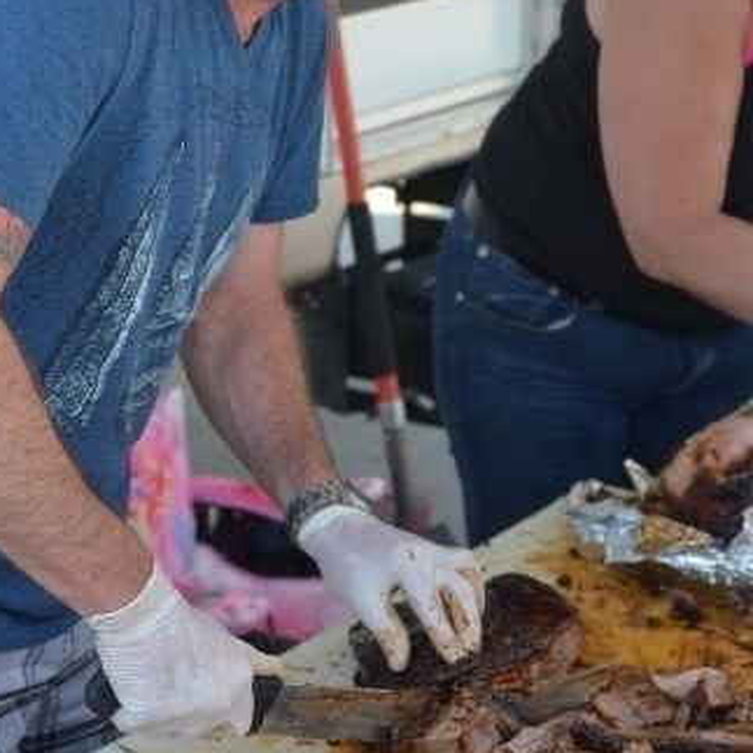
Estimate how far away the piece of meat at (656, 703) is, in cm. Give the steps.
Opposite edges: (592, 700), (736, 699)
True span ~ 17.2 cm
Span in the image = sqrt((736 - 592)**2 + (700 - 699)**2) = 144 px
Focal length ~ 1710 px
Distance from the camera = focal length * true span / span in the image = 1710 * 17.2 / 144 = 204.2 cm
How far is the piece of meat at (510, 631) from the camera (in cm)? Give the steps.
Opposite edges: (349, 631), (578, 631)
True span ~ 28.5 cm
Span in the image = 578 - 349 = 229 px
Distance from the camera = focal length * true span / span in the image = 1710 * 28.5 / 229 = 212.8 cm
